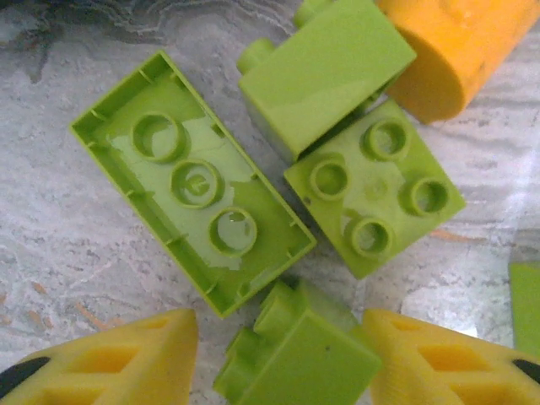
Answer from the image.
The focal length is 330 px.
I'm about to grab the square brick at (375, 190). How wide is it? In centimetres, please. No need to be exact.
Around 3 centimetres, I'd say.

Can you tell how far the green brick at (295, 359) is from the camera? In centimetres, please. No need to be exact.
Estimated at 7 centimetres.

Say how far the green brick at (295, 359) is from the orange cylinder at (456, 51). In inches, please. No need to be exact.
About 3 inches apart.

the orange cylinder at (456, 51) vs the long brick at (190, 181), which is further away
The long brick is more distant.

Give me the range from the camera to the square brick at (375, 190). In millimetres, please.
76 millimetres.

